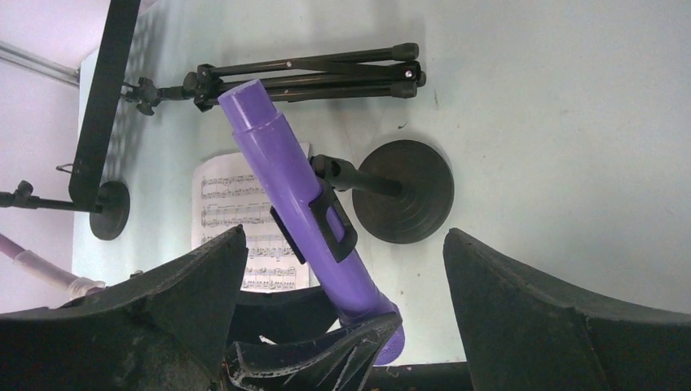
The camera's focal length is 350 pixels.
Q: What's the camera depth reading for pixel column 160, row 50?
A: 0.669 m
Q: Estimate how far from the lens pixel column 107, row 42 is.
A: 0.513 m
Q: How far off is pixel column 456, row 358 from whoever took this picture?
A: 0.338 m
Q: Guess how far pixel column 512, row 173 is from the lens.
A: 0.334 m
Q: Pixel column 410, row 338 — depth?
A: 0.358 m
